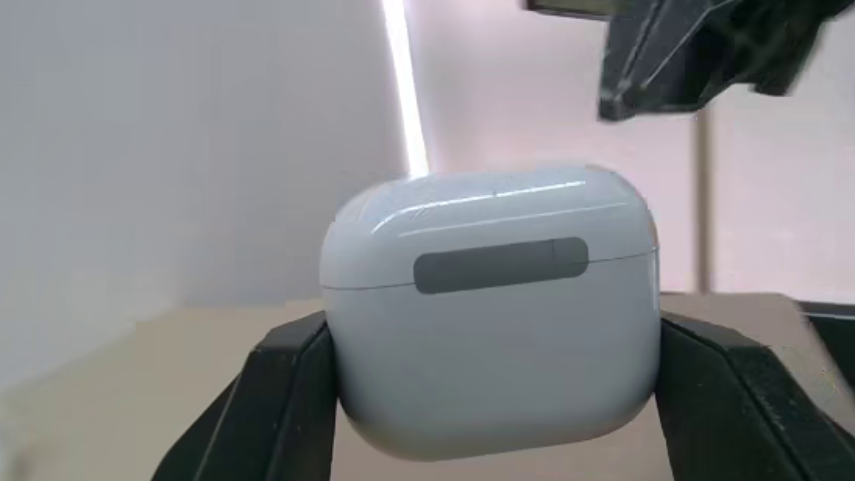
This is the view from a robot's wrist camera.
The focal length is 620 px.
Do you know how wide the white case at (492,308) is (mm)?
49 mm
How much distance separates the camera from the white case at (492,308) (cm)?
8.9 cm
